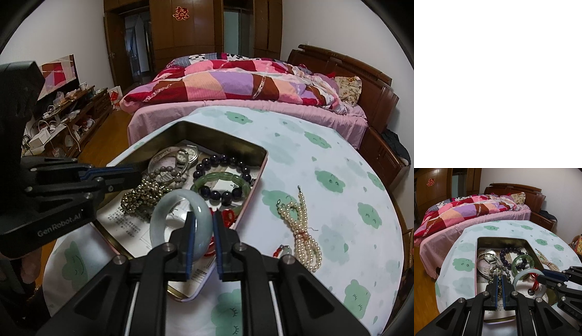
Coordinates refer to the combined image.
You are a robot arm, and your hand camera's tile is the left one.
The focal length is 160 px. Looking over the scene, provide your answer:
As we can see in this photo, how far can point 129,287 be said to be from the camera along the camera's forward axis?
0.057 metres

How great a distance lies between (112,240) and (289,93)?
1.107m

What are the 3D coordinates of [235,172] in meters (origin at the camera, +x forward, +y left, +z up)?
(0.228, -0.049, 0.006)

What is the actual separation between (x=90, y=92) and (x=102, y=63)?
4.257 ft

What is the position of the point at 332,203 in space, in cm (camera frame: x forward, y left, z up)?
(17.8, -19.8, -4.1)

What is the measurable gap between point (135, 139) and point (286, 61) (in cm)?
293.0

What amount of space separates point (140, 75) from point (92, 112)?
9.534 feet

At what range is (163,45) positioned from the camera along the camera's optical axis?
2204 millimetres

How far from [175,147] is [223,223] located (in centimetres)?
16.8

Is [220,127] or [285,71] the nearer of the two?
[220,127]

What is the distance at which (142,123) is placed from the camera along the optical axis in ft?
2.583

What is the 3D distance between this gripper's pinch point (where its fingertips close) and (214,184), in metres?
0.087

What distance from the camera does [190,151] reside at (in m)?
0.242

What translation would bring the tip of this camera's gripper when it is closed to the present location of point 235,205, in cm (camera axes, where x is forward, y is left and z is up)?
(5.7, -3.8, 0.2)

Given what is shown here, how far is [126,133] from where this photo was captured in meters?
1.502

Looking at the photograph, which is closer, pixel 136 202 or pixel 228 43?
pixel 136 202

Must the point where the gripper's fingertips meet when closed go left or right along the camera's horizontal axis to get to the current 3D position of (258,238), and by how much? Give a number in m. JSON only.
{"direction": "right", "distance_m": 0.062}

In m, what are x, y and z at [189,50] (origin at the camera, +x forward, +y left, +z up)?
(2.350, 0.246, 2.424)

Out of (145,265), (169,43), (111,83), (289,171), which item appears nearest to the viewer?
(145,265)

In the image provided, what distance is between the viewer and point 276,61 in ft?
5.338

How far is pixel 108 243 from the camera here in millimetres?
111

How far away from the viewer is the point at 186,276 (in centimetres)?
6.6

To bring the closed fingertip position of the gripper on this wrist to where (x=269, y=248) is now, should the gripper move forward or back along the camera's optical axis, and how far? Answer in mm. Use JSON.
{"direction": "forward", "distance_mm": 21}

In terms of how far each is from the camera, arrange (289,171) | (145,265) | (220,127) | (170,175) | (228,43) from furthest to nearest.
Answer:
(228,43) → (220,127) → (289,171) → (170,175) → (145,265)

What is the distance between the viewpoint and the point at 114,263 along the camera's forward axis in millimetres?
61

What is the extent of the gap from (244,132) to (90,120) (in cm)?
193.3

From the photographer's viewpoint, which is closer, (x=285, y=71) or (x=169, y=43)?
(x=285, y=71)
